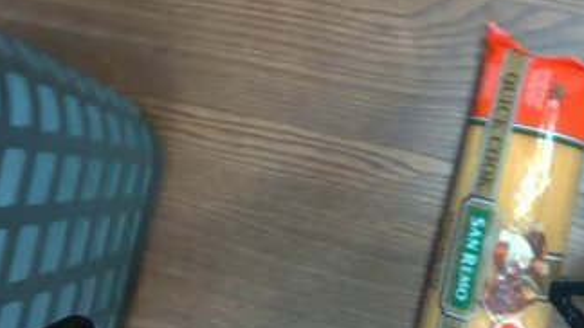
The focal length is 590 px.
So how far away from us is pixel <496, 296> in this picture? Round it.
14 inches
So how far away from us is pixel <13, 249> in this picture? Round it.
11 inches
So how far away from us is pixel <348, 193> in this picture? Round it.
17 inches
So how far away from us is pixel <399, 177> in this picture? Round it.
17 inches
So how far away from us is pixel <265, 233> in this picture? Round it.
18 inches
